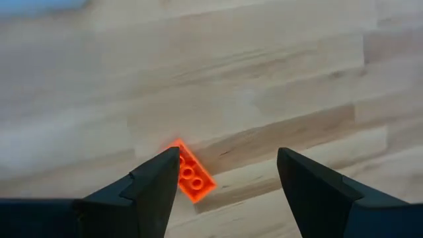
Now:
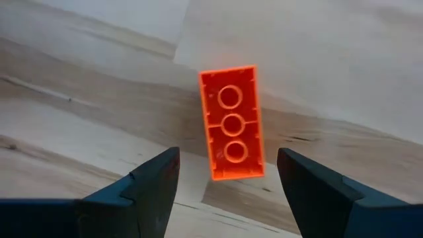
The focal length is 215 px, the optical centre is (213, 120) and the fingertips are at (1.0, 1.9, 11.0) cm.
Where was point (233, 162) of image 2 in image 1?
[198, 189]
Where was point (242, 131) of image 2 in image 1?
[194, 172]
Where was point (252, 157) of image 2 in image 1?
[206, 181]
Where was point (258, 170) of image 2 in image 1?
[213, 185]
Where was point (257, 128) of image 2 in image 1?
[199, 167]
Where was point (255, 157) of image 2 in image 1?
[207, 180]
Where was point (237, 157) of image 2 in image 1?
[199, 185]
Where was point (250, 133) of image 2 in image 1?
[198, 171]
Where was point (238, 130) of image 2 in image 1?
[191, 173]
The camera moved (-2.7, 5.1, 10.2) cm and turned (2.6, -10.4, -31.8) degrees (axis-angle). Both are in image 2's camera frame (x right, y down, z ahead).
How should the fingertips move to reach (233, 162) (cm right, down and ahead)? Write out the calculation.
Same point in image 1: (198, 189)
Lens distortion: small
Without the rotation = (198, 189) rotated by (-2.6, 10.4, 31.8) degrees = (198, 191)
Parallax in x = 198 - 233 = -35 px
Pixels from centre = 198 - 213 = -15 px
Depth = (focal length * move right - pixels from centre * move ahead) / parallax = (215 * (-2.7) - (-15) * 10.2) / (-35) = (-580.5 - (-153)) / (-35) = -427.5 / (-35) = 12.2 cm
Right of the camera = (x - centre x) * depth / focal length = (233 - 213) * 12.2 / 215 = 1.1 cm
Down from the camera = (y - centre y) * depth / focal length = (162 - 120) * 12.2 / 215 = 2.4 cm
Offset = (right, down, depth) - fingertips = (1.1, 2.4, 12.2) - (1.0, 1.9, 11.0) = (0.1, 0.5, 1.2) cm
Between the fingers? maybe
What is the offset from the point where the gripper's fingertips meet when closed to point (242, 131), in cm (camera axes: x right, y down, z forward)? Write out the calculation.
Same point in image 1: (194, 172)
Lens distortion: small
Without the rotation = (194, 172) rotated by (-2.6, 10.4, 31.8) degrees = (204, 174)
Parallax in y = 174 - 131 = 43 px
Pixels from centre = 174 - 120 = 54 px
Depth = (focal length * move down - pixels from centre * move ahead) / parallax = (215 * 5.1 - 54 * 10.2) / 43 = (1096.5 - 550.8) / 43 = 545.7 / 43 = 12.7 cm
Right of the camera = (x - centre x) * depth / focal length = (242 - 213) * 12.7 / 215 = 1.7 cm
Down from the camera = (y - centre y) * depth / focal length = (131 - 120) * 12.7 / 215 = 0.6 cm
Offset = (right, down, depth) - fingertips = (1.7, 0.6, 12.7) - (1.0, 1.9, 11.0) = (0.7, -1.3, 1.7) cm
Between the fingers? no
